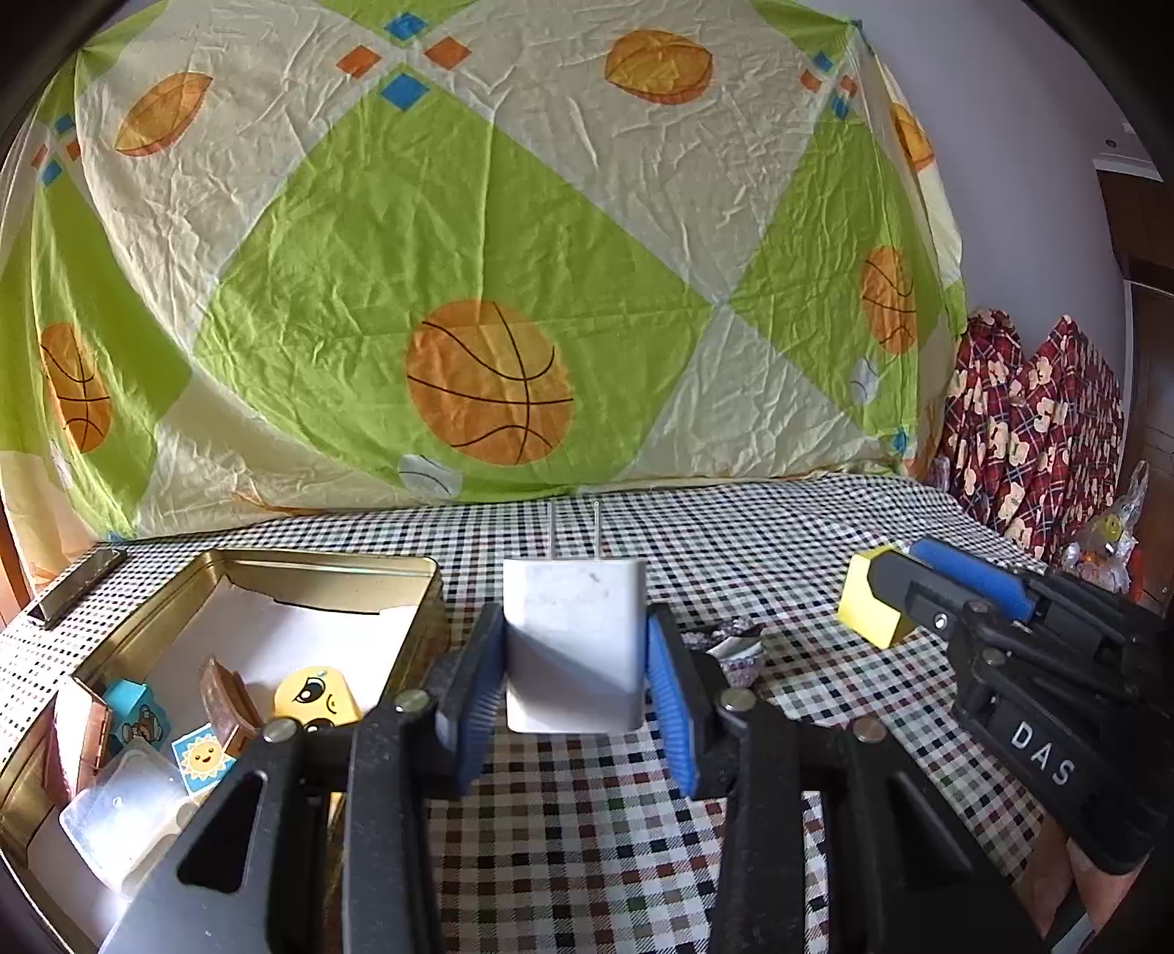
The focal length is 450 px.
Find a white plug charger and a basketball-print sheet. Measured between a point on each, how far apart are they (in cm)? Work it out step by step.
White plug charger: at (577, 643), depth ≈ 10.9 cm
Basketball-print sheet: at (485, 294), depth ≈ 36.2 cm
Offset across the image ≈ 23.3 cm
Depth offset = 36.2 − 10.9 = 25.3 cm
Straight-line distance = √(offset across the image² + depth offset²) = √(23.3² + 25.3²) = 34.4 cm
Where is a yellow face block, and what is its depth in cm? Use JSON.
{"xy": [316, 694], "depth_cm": 16.3}
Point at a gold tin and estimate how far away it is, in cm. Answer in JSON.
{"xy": [309, 569], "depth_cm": 26.0}
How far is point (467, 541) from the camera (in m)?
0.388
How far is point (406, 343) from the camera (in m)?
0.360
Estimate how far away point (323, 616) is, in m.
0.263
